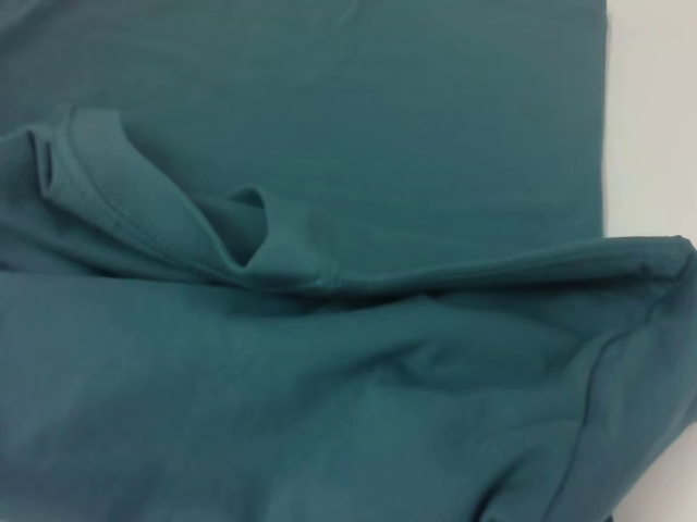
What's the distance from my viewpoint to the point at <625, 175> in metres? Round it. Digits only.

0.35

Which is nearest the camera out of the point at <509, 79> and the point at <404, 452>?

point at <404, 452>

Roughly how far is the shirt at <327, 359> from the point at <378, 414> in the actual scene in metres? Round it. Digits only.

0.03

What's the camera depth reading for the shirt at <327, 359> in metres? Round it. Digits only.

0.25

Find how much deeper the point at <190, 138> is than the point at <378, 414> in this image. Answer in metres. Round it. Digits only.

0.11

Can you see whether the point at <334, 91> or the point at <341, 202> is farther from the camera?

point at <334, 91>

